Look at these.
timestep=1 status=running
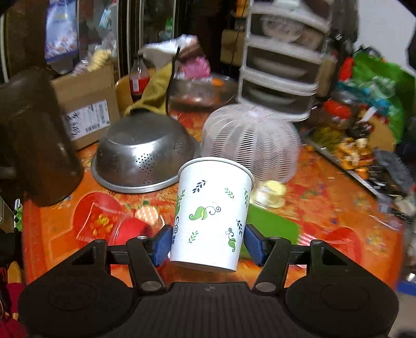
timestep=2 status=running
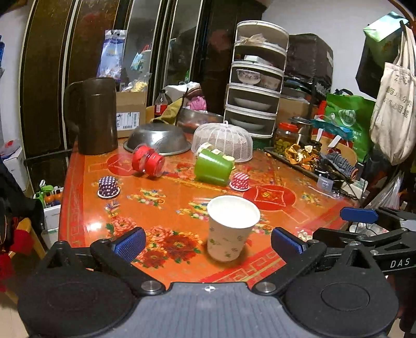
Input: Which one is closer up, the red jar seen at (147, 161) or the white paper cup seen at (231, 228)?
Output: The white paper cup.
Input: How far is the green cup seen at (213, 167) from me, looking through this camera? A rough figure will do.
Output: Around 47 cm.
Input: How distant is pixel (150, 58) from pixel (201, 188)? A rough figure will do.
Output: Around 110 cm.
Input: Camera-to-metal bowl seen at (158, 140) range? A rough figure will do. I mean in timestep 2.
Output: Around 61 cm.
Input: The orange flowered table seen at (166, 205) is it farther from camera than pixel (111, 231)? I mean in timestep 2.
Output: Yes.
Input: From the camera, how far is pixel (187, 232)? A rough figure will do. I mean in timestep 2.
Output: Around 32 cm.
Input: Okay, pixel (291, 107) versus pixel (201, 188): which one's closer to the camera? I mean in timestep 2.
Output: Pixel (201, 188).
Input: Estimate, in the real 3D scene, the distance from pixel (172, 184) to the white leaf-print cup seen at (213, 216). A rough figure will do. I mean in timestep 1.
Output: Around 26 cm.
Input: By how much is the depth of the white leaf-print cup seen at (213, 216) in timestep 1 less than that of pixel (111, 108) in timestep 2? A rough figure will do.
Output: 44 cm.
